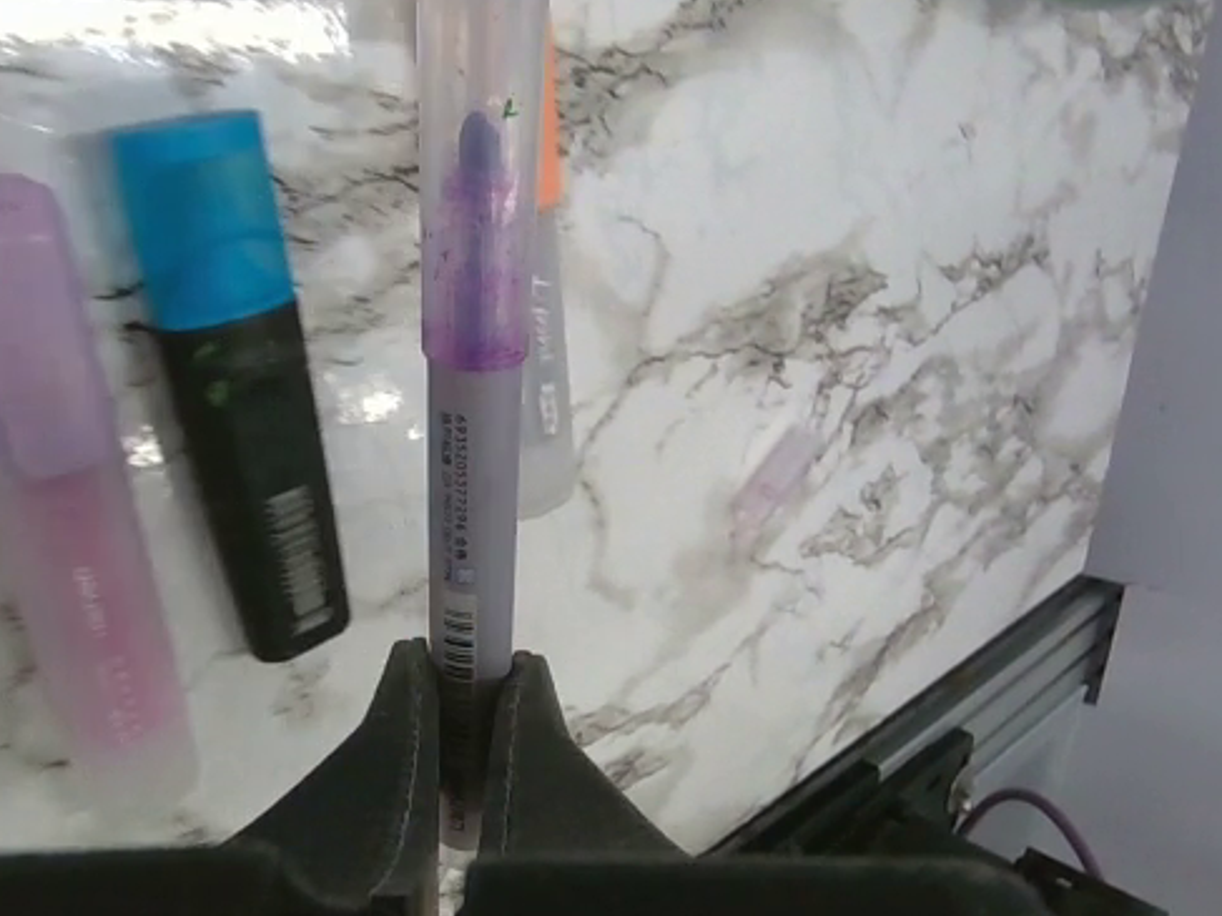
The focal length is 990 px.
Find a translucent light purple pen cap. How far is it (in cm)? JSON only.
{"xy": [483, 18], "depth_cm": 8.9}
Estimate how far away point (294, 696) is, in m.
0.23
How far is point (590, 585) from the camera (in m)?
0.29
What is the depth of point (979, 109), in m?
0.36
